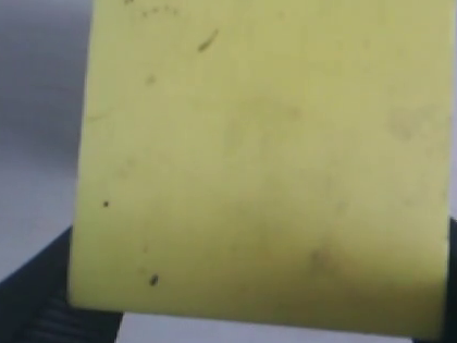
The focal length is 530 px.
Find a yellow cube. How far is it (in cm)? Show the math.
Position in the image: (262, 141)
Edges: (83, 121), (449, 151)
Apparent size = √((449 − 83)² + (151 − 121)²) = 367 px
Physical size ≈ 5.7 cm
Distance from the camera = focal length × physical size / apparent size = 530 × 5.7 / 367 = 8.2 cm
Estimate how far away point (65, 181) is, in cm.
24.2
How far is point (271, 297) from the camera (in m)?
0.08
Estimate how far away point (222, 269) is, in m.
0.08
